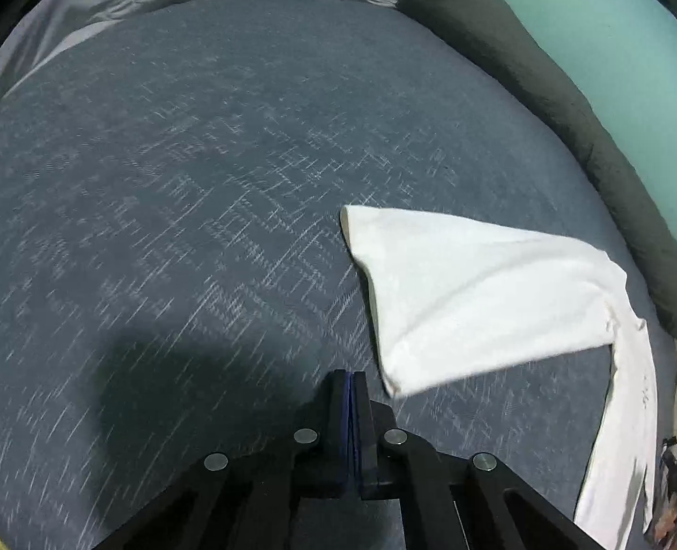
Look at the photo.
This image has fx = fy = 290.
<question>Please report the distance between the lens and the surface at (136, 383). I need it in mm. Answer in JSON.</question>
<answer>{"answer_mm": 85}</answer>
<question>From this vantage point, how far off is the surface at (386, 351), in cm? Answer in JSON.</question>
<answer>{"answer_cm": 12.8}</answer>
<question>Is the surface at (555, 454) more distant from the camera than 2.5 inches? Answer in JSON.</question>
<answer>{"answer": true}</answer>
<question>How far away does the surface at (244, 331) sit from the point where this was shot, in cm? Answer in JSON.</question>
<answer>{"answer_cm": 11.1}</answer>
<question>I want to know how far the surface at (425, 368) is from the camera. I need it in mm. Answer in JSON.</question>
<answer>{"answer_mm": 132}</answer>
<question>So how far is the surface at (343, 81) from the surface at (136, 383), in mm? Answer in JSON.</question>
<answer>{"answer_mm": 275}</answer>
